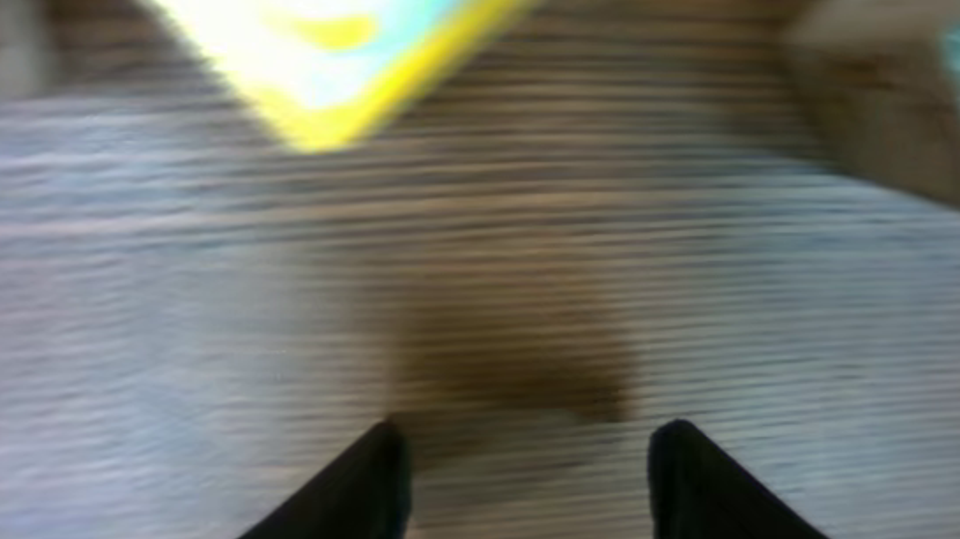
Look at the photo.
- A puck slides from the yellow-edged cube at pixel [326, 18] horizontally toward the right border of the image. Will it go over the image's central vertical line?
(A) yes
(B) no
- A
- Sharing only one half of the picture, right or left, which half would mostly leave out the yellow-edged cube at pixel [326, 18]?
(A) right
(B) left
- A
